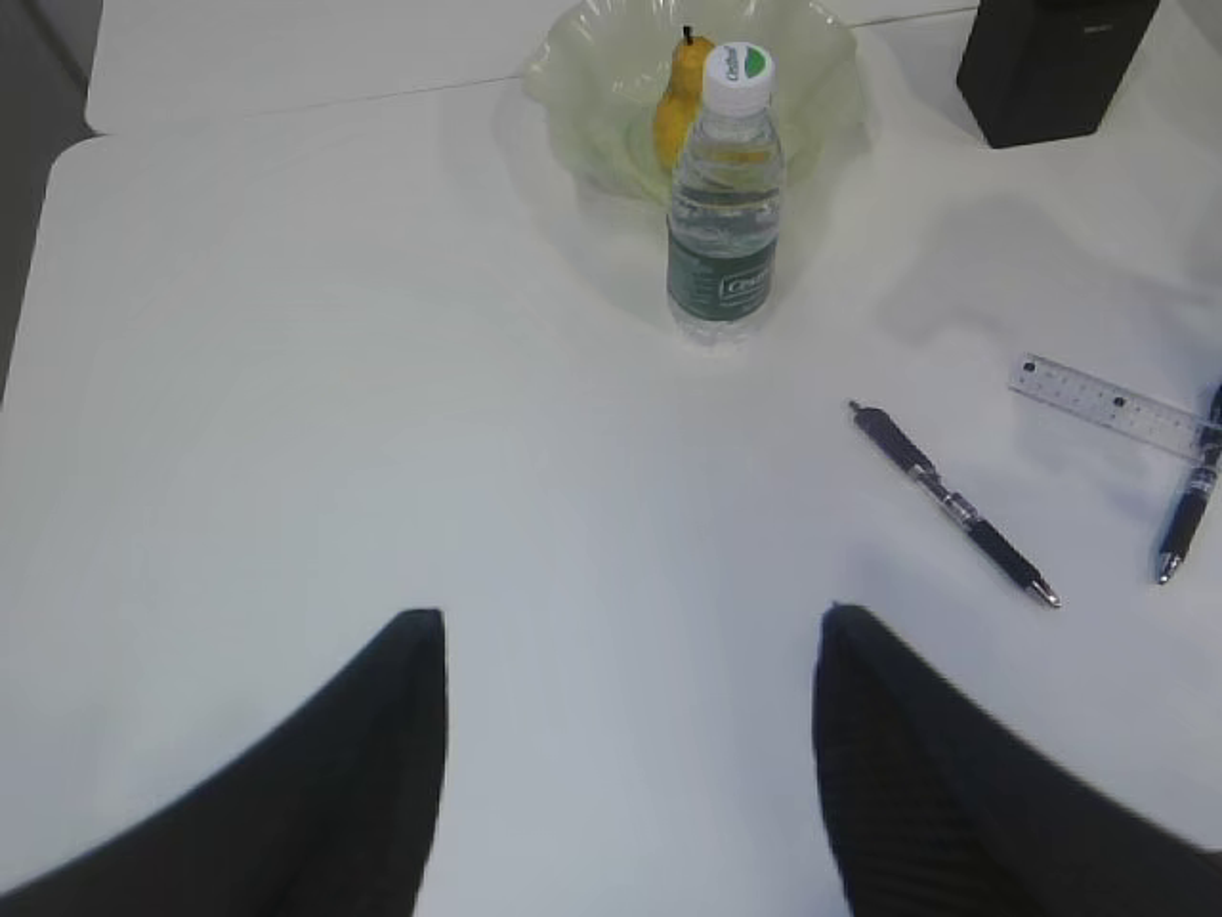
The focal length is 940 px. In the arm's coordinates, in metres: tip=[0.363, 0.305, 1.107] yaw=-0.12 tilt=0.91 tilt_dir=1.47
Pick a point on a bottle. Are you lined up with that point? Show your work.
Bottle: at (732, 163)
Spot straight below the gripper: (638, 904)
Gap right in the image ≈ 0.047 m
Gap up in the image ≈ 0.305 m
Image right, in the arm's axes = (cos(yaw), sin(yaw)) = (cos(-0.12), sin(-0.12)) = (0.993, -0.120)
Image up, in the arm's axes = (-sin(yaw), cos(yaw)) = (0.120, 0.993)
Move = gap right × image right + gap up × image up = 0.047 × (0.993, -0.120) + 0.305 × (0.120, 0.993) = (0.083, 0.297) m
New position = tip + move = (0.363, 0.305) + (0.083, 0.297) = (0.446, 0.602) m
Distance to move = √(0.083² + 0.297²) = 0.308 m
Lined up (within 0.02 m)? 0.308 ≥ 0.02, so no
